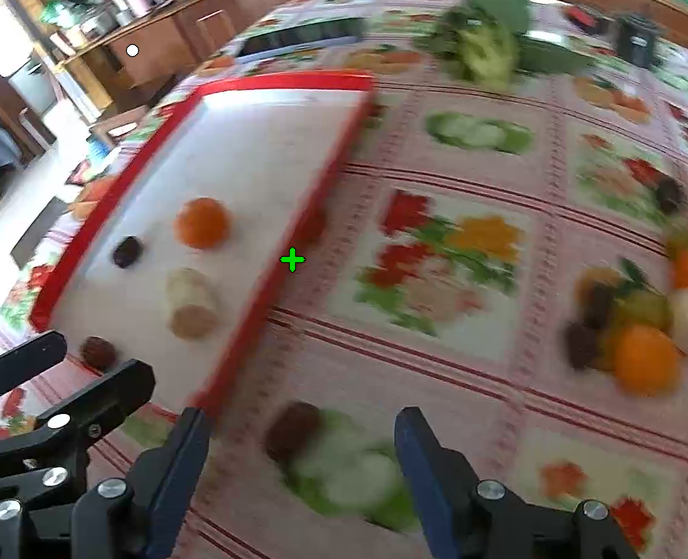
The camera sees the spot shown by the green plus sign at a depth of 0.216 m.
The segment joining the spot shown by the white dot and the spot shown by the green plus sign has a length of 1.650 m.
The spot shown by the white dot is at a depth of 1.226 m.
